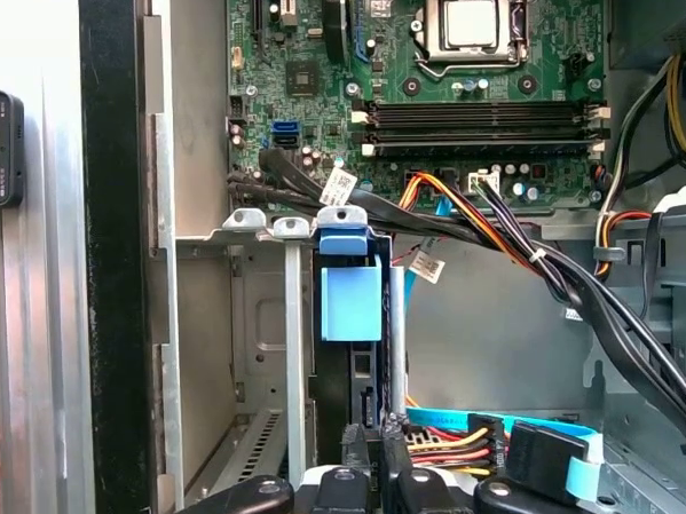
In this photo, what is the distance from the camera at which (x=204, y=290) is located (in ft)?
0.832

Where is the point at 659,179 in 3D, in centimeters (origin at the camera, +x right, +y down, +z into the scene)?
(21.3, -5.3, 30.3)

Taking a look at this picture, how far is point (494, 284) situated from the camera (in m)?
0.315

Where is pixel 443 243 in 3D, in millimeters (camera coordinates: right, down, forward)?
(70, -10, 314)

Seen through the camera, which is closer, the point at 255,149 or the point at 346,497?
the point at 346,497

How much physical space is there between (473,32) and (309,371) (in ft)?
0.797

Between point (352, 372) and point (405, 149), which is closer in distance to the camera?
point (352, 372)

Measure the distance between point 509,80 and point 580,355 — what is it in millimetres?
194

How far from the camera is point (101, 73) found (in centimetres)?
14.2

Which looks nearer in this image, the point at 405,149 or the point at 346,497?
the point at 346,497

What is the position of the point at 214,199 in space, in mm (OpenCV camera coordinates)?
(-76, -34, 270)

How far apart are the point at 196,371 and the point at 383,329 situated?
0.384 feet

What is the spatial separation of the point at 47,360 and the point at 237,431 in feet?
0.515

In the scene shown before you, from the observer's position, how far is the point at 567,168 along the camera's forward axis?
29.4 centimetres

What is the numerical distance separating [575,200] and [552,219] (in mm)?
18

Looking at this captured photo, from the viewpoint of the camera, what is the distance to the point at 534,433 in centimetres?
11.5

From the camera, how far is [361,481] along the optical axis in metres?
0.108

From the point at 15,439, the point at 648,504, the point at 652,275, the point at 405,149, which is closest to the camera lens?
the point at 648,504

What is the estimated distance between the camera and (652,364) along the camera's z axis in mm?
204

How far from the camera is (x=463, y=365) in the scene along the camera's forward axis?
1.038 feet

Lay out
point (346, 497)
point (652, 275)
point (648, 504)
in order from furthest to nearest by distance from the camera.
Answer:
point (652, 275) > point (648, 504) > point (346, 497)

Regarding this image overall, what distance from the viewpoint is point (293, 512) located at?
101 mm

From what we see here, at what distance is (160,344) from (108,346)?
16mm
